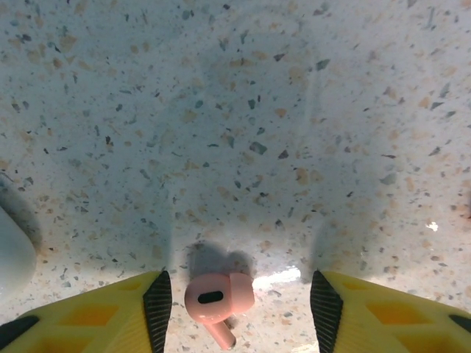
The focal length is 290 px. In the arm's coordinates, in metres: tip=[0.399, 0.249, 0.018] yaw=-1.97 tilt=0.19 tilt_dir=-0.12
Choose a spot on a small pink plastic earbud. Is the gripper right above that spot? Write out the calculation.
Small pink plastic earbud: pixel (212, 300)
Where the gripper would land: (240, 286)
Offset right in the picture ≈ -0.009 m
Offset up in the picture ≈ 0.000 m
Picture right, in the arm's axes = (cos(yaw), sin(yaw)) = (cos(-1.97), sin(-1.97)) = (-0.389, -0.921)
Picture up, in the arm's axes = (-sin(yaw), cos(yaw)) = (0.921, -0.389)
Move = offset right × picture right + offset up × picture up = -0.009 × (-0.389, -0.921) + 0.000 × (0.921, -0.389) = (0.004, 0.008) m
Target = tip + move = (0.399, 0.249) + (0.004, 0.008) = (0.403, 0.257) m
Length of the move = √(0.004² + 0.008²) = 0.009 m
Lined up (within 0.02 m)? 0.009 < 0.02, so yes
